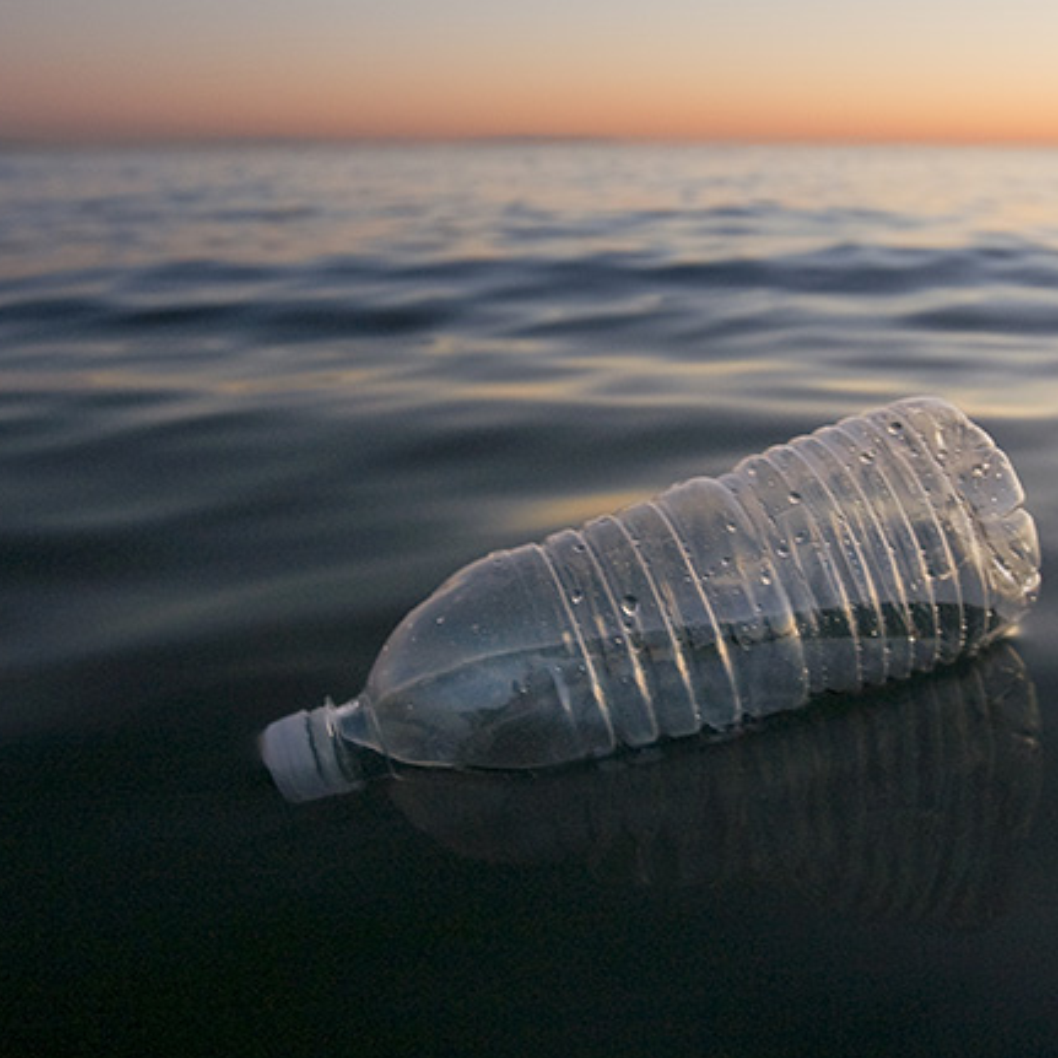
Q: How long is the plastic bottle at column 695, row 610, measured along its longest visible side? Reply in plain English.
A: Measured along its longest side, the plastic bottle at column 695, row 610 is about 7 inches.
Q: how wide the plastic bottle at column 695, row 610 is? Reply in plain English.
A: The estimated width of the plastic bottle at column 695, row 610 is 2 inches.
